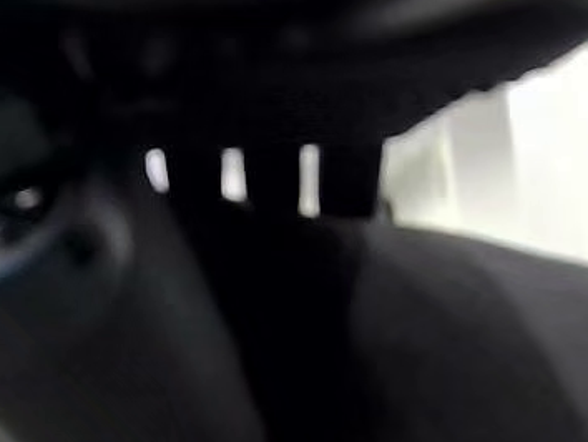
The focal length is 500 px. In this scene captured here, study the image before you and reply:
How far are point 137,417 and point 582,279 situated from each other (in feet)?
0.323

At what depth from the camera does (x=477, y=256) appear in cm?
11.1

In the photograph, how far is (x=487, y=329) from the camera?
0.098 m

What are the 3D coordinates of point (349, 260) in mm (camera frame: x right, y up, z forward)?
(11, -8, 100)

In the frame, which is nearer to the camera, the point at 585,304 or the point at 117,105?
the point at 117,105

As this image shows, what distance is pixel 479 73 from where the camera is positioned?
0.068 metres

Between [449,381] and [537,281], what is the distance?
33 millimetres

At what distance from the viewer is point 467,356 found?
9.5 cm

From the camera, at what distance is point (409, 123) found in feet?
0.257

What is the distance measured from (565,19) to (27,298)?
69mm

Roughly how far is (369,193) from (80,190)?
76 mm

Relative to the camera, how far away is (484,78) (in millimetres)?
69

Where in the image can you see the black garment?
(485, 439)

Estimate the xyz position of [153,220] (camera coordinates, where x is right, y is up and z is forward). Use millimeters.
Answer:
(-17, 0, 61)

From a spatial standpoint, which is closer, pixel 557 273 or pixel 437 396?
pixel 437 396

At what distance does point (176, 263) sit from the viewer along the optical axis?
2.50 inches

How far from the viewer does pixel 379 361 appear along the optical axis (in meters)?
0.091
